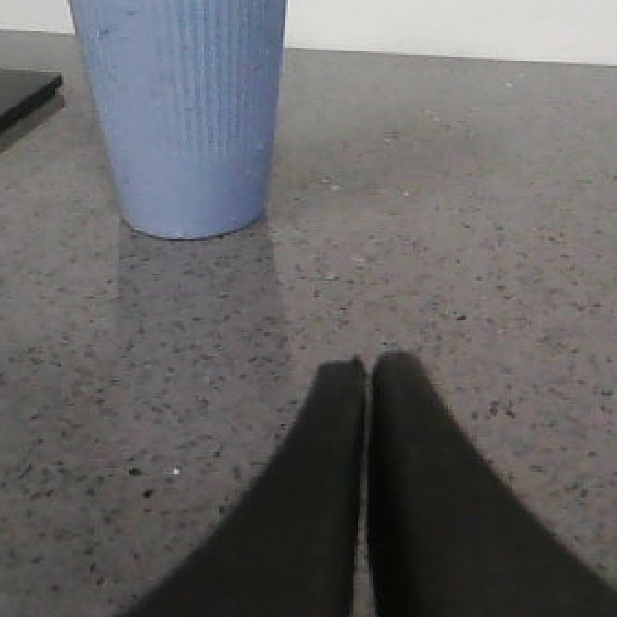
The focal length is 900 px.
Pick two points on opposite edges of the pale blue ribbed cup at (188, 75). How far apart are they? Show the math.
Actual span ≈ 6.5 cm
Edges: (89, 75), (280, 75)
Span in pixels = 280 − 89 = 191 px
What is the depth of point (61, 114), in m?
0.452
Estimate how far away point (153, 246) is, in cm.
32.6
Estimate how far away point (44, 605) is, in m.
0.187
